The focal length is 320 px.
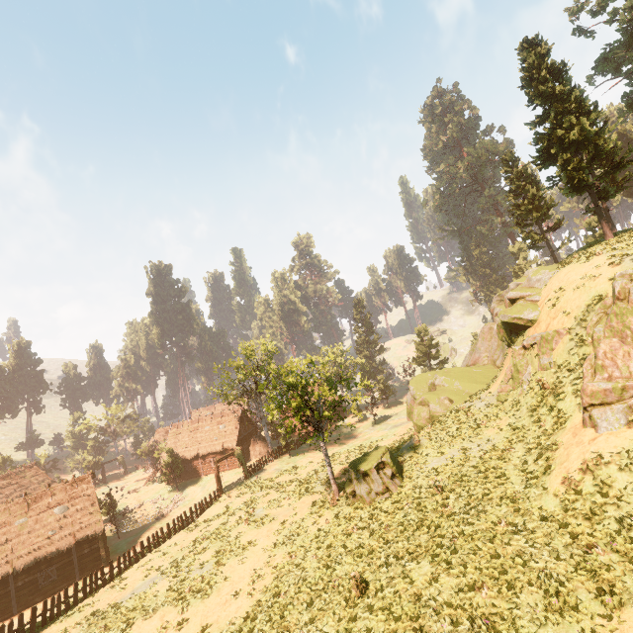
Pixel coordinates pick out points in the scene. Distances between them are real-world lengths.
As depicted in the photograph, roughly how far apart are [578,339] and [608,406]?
5.60 metres

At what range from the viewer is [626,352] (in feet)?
46.4

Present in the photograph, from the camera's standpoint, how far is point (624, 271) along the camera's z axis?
16.5 meters

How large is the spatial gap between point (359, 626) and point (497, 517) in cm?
681

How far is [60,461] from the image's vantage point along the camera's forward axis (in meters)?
74.2

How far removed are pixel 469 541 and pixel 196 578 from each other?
17046 millimetres

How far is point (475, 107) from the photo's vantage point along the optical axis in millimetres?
70812

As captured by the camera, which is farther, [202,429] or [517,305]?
[202,429]

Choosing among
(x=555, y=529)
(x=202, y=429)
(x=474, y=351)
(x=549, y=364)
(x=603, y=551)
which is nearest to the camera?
(x=603, y=551)

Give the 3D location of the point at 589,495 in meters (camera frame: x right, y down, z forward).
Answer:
(9.75, 6.37, 11.29)

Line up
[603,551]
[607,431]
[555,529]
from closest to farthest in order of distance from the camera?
[603,551] → [555,529] → [607,431]

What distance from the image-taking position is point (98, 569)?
28.7 m

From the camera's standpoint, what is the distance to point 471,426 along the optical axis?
22.2m

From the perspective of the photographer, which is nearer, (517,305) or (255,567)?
(255,567)

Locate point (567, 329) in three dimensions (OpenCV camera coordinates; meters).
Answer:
(14.79, 0.79, 18.67)

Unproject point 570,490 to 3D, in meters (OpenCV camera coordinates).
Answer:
(9.57, 6.55, 11.94)

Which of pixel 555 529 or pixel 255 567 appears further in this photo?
pixel 255 567

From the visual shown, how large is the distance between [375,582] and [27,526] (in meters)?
32.3

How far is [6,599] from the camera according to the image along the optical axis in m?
24.9

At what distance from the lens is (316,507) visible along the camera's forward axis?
73.9 feet

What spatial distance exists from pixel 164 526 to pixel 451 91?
99.5 metres

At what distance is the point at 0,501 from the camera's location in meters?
40.6

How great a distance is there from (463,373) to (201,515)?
29.6 metres
